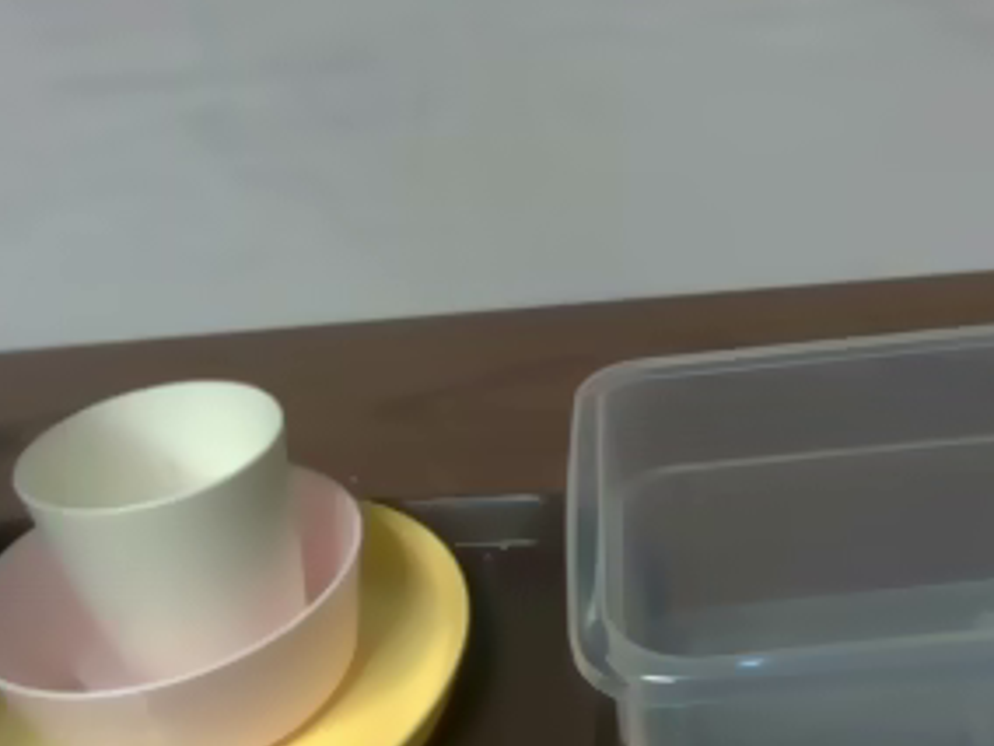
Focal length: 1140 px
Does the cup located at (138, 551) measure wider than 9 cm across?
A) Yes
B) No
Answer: B
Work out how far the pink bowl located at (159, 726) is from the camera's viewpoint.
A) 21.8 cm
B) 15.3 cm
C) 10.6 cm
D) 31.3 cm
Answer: D
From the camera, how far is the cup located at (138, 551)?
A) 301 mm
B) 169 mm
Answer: A
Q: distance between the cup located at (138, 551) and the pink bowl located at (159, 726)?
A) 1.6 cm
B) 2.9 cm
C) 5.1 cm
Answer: C
